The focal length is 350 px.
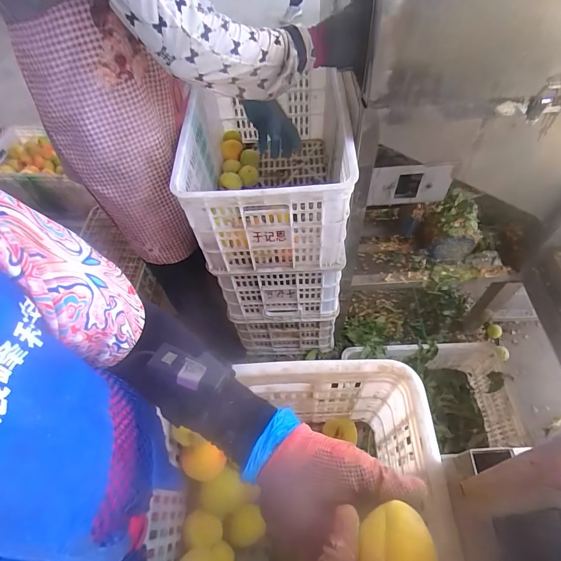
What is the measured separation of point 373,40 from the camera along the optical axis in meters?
0.60

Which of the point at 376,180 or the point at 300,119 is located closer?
the point at 376,180

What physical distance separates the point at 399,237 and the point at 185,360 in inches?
39.53

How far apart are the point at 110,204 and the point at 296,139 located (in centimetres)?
43.1

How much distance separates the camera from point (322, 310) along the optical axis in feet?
3.40

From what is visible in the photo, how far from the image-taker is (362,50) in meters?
0.65

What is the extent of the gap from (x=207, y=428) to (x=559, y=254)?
1.22 metres

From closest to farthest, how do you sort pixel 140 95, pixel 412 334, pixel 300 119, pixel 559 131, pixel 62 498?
pixel 62 498 → pixel 140 95 → pixel 559 131 → pixel 300 119 → pixel 412 334

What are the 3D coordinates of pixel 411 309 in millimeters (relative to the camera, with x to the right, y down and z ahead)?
(583, 129, 1563)

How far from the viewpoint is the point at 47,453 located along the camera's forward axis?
197 mm

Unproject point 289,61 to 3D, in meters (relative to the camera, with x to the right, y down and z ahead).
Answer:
(0.015, -0.354, 0.571)

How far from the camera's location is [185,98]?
0.75 meters

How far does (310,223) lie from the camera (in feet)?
2.33

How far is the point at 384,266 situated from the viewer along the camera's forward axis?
1.71 m

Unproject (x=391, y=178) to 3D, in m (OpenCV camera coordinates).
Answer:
(0.257, -0.236, 0.816)

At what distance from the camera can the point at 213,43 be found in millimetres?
499

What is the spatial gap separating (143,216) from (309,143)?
57.4 cm

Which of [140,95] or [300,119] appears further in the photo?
[300,119]

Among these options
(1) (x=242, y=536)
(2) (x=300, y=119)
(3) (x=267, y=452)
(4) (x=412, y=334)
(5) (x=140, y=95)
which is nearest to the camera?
(3) (x=267, y=452)

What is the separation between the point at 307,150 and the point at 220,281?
19.82 inches

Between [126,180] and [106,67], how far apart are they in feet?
0.67

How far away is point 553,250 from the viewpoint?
1.10 metres
